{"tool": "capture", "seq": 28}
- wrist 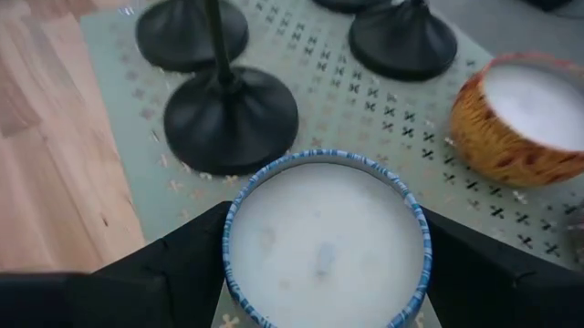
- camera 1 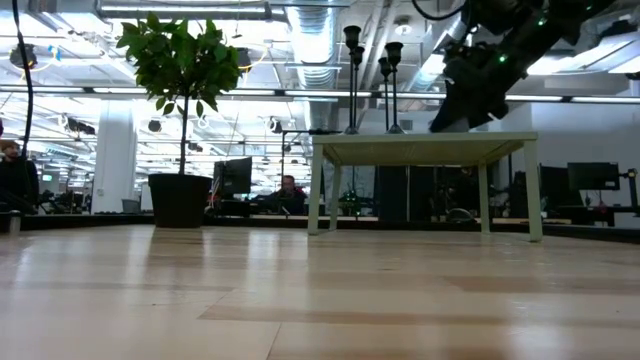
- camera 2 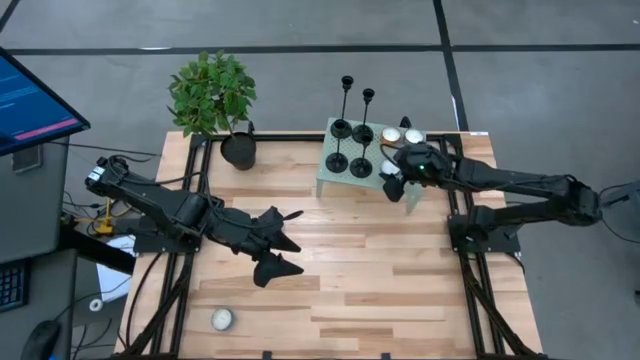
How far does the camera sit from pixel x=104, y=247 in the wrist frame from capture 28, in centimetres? 26.9 cm
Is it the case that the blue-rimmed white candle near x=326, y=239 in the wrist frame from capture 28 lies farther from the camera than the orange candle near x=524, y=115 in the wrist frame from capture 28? no
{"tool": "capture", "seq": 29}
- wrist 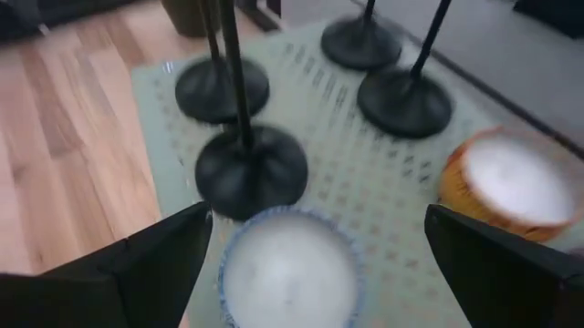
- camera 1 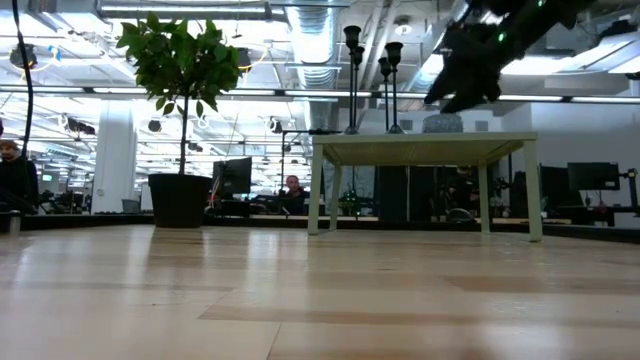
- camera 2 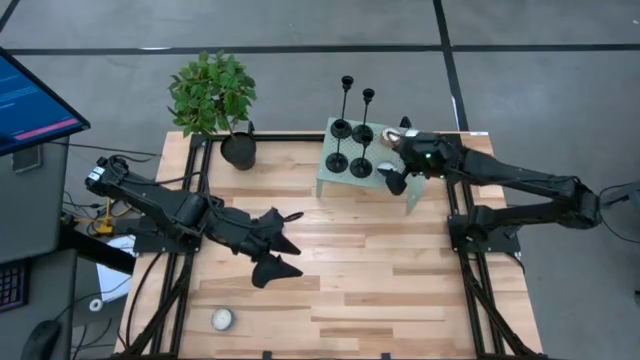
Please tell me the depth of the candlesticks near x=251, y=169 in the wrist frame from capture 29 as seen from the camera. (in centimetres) 16.7 cm
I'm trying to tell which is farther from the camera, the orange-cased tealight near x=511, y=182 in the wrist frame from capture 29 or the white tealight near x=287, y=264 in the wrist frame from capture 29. the orange-cased tealight
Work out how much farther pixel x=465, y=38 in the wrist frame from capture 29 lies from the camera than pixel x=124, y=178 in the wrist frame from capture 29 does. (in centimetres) 164.8 cm
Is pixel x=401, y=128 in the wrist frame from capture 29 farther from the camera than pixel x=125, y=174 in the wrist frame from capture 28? yes
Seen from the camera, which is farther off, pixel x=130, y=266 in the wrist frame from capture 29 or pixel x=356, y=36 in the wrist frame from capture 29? pixel x=356, y=36 in the wrist frame from capture 29
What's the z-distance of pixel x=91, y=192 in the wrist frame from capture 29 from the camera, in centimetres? 34.4 cm
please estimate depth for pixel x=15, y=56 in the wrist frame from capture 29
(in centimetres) 46.7 cm
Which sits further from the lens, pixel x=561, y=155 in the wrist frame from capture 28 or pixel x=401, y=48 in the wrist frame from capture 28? pixel x=401, y=48 in the wrist frame from capture 28
